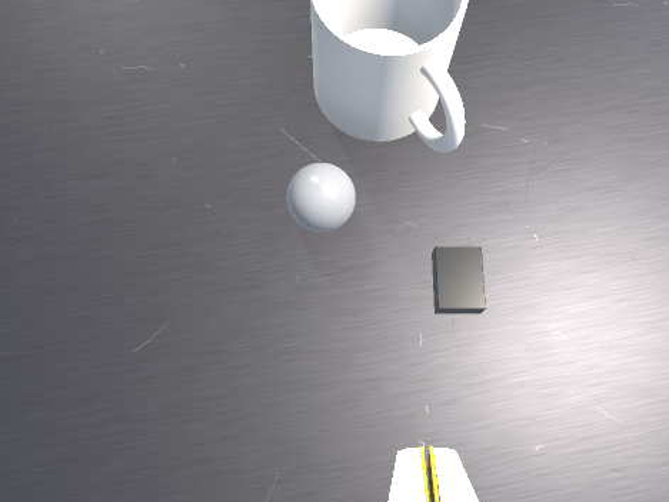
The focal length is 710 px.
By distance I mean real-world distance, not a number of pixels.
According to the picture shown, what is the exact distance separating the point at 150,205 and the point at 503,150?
0.722ft

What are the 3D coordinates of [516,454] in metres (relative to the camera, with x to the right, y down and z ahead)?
(0.102, 0.114, 0.393)

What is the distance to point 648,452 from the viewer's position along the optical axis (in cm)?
39.3

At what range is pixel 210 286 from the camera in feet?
1.371

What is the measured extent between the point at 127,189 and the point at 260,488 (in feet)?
0.631

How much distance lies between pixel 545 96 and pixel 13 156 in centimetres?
33.4

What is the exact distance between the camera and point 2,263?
42.1 centimetres

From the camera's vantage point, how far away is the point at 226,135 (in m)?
0.445

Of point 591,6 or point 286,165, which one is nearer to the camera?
point 286,165

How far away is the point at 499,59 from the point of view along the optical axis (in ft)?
1.516

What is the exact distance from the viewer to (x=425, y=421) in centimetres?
39.7

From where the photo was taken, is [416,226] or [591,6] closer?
[416,226]

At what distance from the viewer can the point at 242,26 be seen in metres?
0.467

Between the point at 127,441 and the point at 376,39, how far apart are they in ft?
0.943

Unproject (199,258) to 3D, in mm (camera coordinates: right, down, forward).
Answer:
(-80, 4, 423)

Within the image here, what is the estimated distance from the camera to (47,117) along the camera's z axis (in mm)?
447
